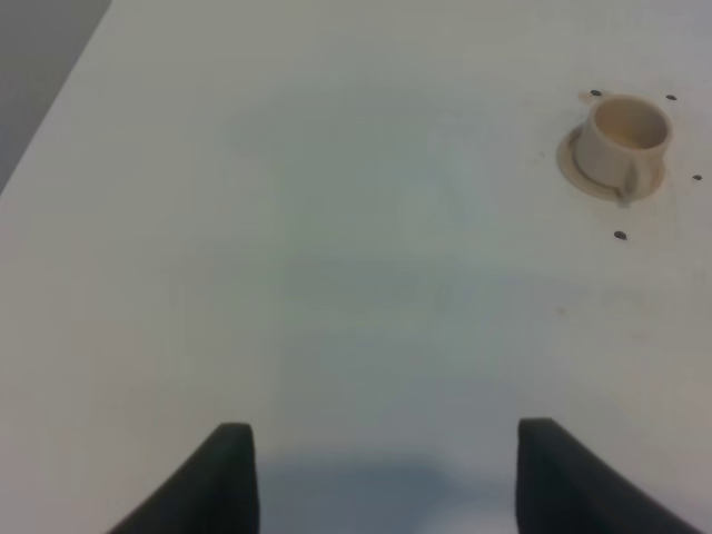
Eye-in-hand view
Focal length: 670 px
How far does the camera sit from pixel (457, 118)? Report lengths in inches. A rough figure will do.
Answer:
around 19 in
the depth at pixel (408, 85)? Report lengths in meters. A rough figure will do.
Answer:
around 0.49 m
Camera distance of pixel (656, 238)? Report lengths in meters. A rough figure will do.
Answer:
around 0.42 m
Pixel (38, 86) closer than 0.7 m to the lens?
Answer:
yep
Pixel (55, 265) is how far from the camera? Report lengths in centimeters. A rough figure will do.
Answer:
around 40 cm
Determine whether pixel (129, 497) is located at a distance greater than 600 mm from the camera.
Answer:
nope
